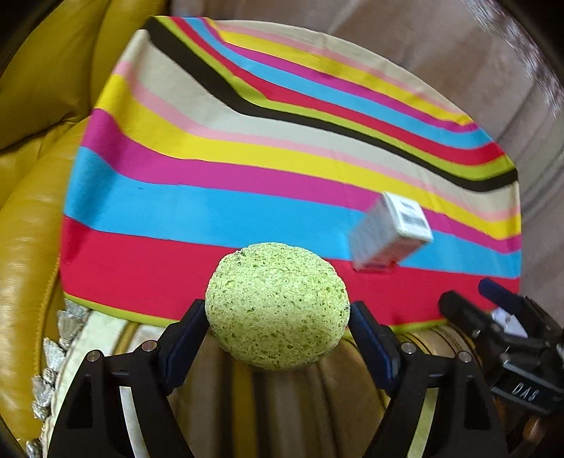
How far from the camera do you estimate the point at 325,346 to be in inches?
3.84

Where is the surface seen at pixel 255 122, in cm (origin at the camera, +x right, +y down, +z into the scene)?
(-3.3, -17.7, 28.3)

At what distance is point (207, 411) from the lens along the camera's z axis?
83mm

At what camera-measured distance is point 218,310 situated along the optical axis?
0.341 ft

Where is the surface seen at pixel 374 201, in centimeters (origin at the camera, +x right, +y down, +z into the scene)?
(11.9, -5.2, 24.7)

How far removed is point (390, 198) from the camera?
0.476 ft

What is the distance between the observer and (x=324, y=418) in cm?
8.6

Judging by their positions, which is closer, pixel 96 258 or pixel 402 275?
pixel 96 258

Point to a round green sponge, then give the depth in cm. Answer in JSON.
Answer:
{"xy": [277, 306], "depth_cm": 10.3}

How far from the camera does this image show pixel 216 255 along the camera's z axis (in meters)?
0.170

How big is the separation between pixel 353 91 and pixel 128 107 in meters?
0.487

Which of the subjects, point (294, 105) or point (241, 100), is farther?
point (294, 105)

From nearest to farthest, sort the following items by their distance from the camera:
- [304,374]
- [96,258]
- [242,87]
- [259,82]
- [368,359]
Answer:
1. [368,359]
2. [304,374]
3. [96,258]
4. [242,87]
5. [259,82]

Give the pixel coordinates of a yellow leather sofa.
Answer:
[31, 175]

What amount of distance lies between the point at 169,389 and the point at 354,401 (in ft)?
0.326

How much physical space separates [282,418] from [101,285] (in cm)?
16.3

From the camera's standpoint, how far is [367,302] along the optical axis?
176 mm

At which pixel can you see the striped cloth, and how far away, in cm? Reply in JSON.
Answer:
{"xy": [246, 197], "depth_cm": 20.6}

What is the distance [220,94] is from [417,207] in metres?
0.302

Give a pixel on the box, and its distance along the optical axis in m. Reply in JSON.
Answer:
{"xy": [389, 232], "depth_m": 0.139}

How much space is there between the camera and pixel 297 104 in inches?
13.85
